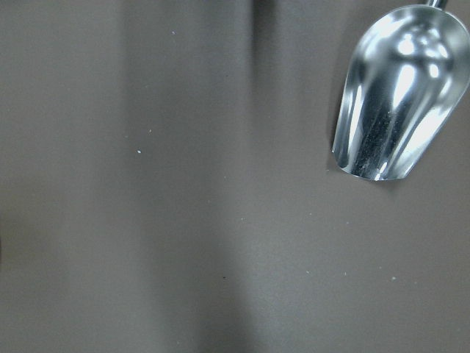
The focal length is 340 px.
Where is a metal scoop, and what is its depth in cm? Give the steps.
Location: (408, 79)
Edge pixels: (352, 57), (446, 120)
Apparent size = sqrt((446 - 352)**2 + (120 - 57)**2) = 113 px
Physical size ~ 9.7 cm
Depth = focal length * physical size / apparent size = 340 * 9.7 / 113 = 29.2 cm
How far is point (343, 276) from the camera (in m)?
0.33
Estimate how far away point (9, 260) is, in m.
0.34
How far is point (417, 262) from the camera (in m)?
0.32
